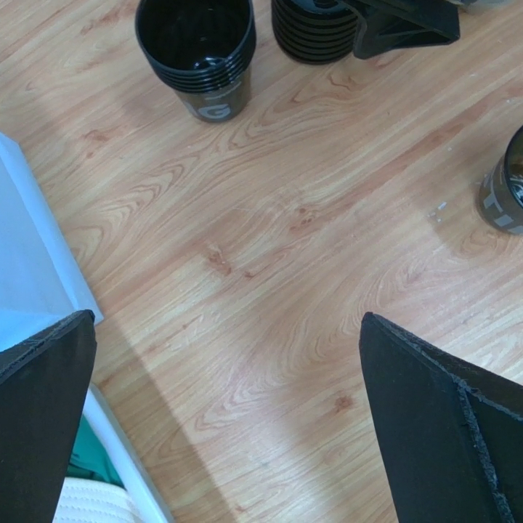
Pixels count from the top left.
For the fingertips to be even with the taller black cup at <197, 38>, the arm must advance 332 millimetres.
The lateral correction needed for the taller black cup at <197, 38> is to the left.
